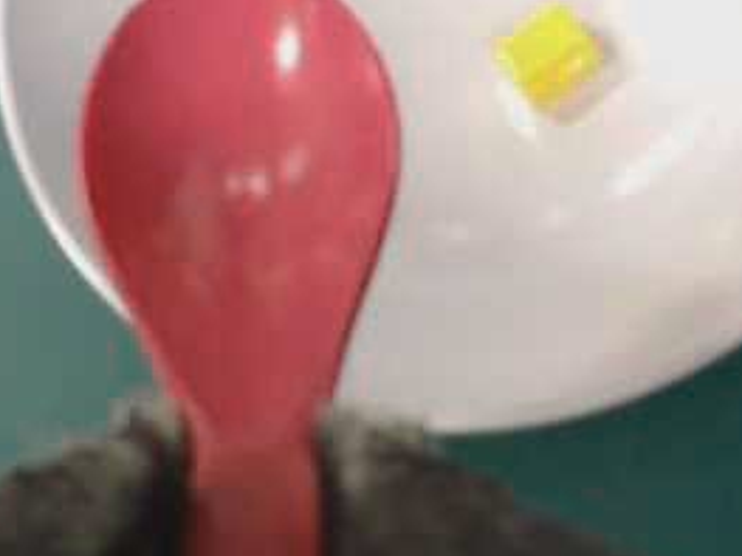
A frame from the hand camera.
**Give your best guess for how wide the block is. Report lengths in cm.**
1.5cm, roughly.

**Depth estimate for the block, please. Report lengths in cm.**
The camera is 32.3cm from the block.

